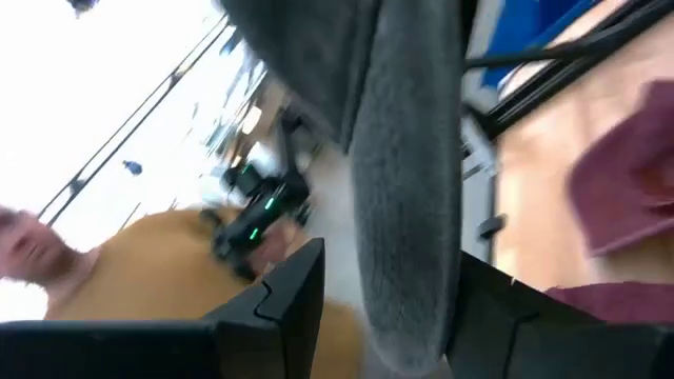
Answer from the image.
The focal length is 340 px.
**Question:** Determine the axial distance between the fingertips and the maroon cloth at (x=623, y=303). I need it in m.
**Answer:** 0.185

**Question:** Which way should you move, and how far in each direction, so you point directly at the maroon cloth at (x=623, y=303) (m)? Count right and down as positive.
**Answer:** (0.281, 0.172)

**Question:** right of the claw: the hat at (x=621, y=178)? Write 1 for yes and 0 for no.
**Answer:** 1

**Question:** How far does the hand need to go straight ahead to be even with the hat at (x=621, y=178) (m)?
**Answer:** 0.276

